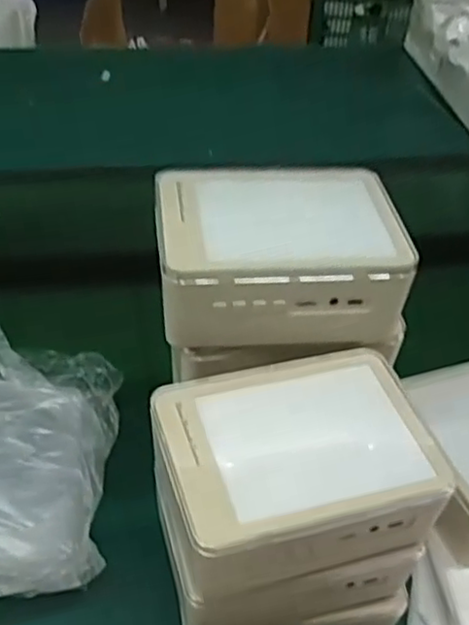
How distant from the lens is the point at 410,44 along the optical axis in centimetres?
123.2

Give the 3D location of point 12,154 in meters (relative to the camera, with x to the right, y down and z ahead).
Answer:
(-0.288, -0.200, 0.896)

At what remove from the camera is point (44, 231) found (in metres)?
0.911

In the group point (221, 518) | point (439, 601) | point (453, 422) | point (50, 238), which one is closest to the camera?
point (221, 518)

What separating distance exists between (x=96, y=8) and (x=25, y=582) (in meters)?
1.656

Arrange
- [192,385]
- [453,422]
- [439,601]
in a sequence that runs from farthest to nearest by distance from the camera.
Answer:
[453,422] → [439,601] → [192,385]

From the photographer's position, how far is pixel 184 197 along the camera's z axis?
1.321 ft

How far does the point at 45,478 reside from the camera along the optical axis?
0.452m

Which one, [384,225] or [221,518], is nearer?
[221,518]

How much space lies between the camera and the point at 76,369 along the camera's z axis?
0.551 metres

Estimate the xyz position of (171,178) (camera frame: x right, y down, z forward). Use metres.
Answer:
(-0.038, -0.079, 0.415)

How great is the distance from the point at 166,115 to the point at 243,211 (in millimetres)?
596

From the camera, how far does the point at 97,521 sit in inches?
18.28

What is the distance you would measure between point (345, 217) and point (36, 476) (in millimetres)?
269

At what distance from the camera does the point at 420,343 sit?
4.852 ft

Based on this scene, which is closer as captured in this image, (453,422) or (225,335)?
(225,335)

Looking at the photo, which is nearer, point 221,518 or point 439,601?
point 221,518

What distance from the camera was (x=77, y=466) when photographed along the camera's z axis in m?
0.455

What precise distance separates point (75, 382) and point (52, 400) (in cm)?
4.8

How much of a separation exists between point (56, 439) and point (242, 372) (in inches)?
6.64

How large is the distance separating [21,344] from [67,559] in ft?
1.726

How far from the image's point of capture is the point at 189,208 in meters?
0.396

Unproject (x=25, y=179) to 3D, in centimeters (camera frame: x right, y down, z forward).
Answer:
(-27.2, -16.9, 89.6)
